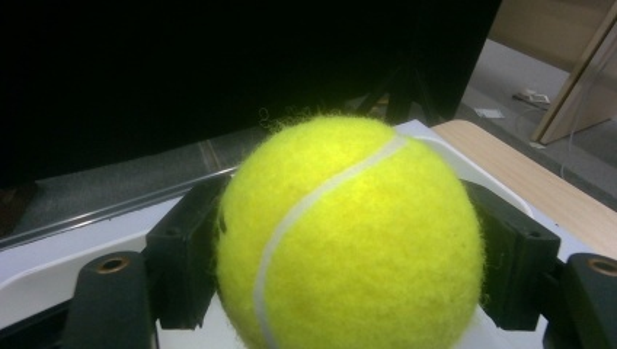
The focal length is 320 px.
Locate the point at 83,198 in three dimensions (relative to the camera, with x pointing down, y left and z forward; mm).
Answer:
(90, 867, 1216)

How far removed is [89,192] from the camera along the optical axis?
1241 millimetres

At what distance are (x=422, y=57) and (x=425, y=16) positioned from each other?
0.558ft

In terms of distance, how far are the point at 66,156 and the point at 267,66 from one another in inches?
29.31

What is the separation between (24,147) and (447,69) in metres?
1.51

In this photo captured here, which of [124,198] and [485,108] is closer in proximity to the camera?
[124,198]

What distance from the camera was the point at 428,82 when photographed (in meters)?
1.36

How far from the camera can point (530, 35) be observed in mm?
1415

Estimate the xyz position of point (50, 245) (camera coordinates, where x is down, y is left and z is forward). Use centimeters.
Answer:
(5.9, 21.8, 26.6)

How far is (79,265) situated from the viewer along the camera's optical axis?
160 mm

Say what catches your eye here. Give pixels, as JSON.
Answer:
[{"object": "fuzzy yellow-green tennis ball", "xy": [348, 233]}]

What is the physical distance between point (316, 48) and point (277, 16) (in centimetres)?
20.0

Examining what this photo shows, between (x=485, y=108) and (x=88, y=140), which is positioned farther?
(x=485, y=108)

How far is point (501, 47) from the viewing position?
2.37 meters

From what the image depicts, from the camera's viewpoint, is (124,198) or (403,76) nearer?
(124,198)

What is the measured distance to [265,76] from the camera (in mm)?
1140

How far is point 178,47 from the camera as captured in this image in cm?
93.6

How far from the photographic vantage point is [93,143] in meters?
1.06
